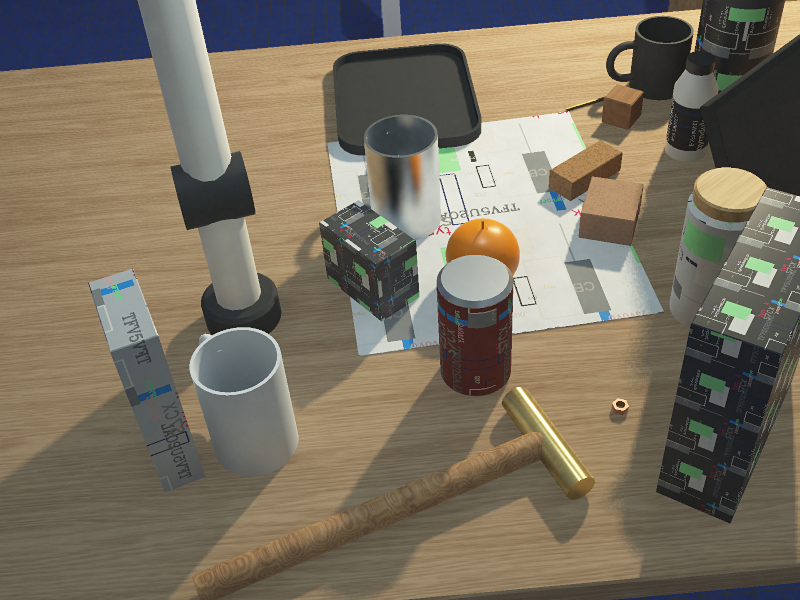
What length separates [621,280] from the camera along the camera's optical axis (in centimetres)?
100.1

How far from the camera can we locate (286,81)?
4.320 ft

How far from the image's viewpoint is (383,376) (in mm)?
929

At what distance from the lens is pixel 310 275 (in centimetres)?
103.7

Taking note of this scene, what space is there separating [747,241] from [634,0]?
8.915ft

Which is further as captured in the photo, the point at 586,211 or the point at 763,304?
the point at 586,211

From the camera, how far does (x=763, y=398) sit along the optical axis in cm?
68.7

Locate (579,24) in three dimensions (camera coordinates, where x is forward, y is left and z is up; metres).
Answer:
(1.378, -0.252, 0.386)

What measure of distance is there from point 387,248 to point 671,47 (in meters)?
0.486

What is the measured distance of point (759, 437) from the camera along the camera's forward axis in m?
0.741

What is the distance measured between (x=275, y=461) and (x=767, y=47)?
2.374 feet

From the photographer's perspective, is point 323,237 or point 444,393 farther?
point 323,237

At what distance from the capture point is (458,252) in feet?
3.163

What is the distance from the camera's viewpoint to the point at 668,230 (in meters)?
1.054

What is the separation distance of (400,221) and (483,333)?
0.243 m

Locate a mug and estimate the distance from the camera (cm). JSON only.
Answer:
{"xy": [655, 57], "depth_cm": 119.3}

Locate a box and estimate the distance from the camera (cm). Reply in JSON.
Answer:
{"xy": [737, 363], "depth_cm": 67.9}

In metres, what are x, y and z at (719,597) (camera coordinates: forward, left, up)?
(1.705, -0.554, -0.516)

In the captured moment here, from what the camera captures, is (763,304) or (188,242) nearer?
(763,304)
